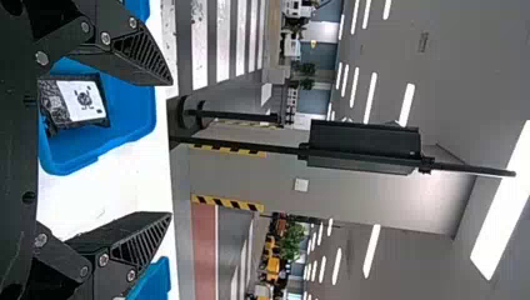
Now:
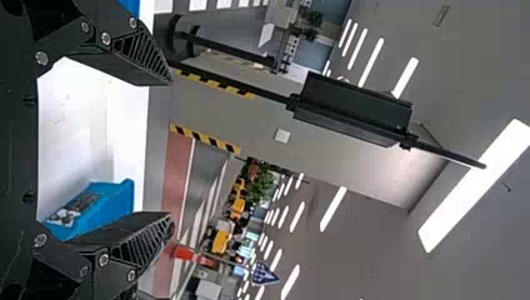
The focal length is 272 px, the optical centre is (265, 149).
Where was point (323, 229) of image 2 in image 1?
[367, 274]
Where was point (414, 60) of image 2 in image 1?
[410, 86]
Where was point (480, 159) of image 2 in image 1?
[508, 167]
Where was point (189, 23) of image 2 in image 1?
[195, 100]
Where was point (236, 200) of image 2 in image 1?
[270, 260]
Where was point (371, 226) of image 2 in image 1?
[418, 261]
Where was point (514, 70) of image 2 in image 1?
[509, 75]
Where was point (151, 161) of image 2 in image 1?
[179, 236]
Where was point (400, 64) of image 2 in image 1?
[398, 92]
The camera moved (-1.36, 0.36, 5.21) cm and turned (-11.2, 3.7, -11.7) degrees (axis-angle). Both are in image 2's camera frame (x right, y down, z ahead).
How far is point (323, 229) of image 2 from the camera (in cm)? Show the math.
Match in image 1: (367, 274)
Lens distortion: small
Without the rotation = (367, 274) rotated by (11.2, -3.7, 11.7) degrees = (321, 227)
Disparity in x = 321 - 323 = -2 px, too small to triangulate
Estimated depth ≈ 551.2 cm
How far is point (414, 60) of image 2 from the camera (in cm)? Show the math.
Match in image 1: (410, 86)
Lens distortion: small
Without the rotation = (410, 86) rotated by (11.2, -3.7, 11.7) degrees = (411, 61)
Disparity in x = 411 - 414 = -3 px, too small to triangulate
Estimated depth ≈ 397.0 cm
